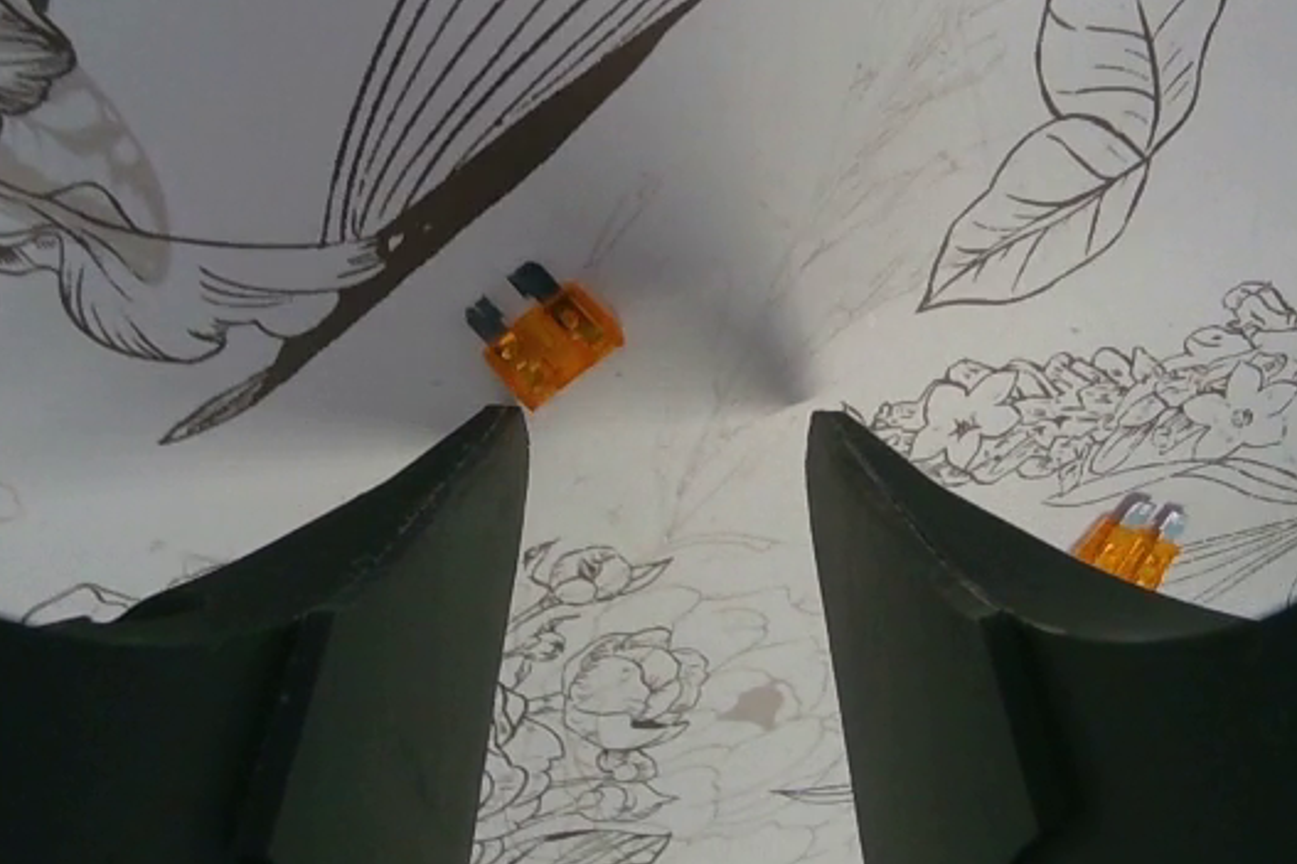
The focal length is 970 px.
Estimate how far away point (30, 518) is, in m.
0.147
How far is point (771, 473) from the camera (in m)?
0.164
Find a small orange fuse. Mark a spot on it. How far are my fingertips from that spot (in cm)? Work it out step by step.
Where the fingertips would meet: pixel (632, 427), depth ≈ 15.0 cm
Small orange fuse: pixel (564, 333), depth ≈ 14.5 cm
Ahead = object depth - fingertip depth = 14.5 - 15.0 = -0.5 cm
Right of the fingertips ≈ -1.0 cm
Down from the fingertips ≈ -1.5 cm
Distance = √(ahead² + right² + down²) = √((-0.5)² + (-1.0)² + (-1.5)²) = 1.9 cm
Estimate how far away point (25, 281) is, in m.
0.130
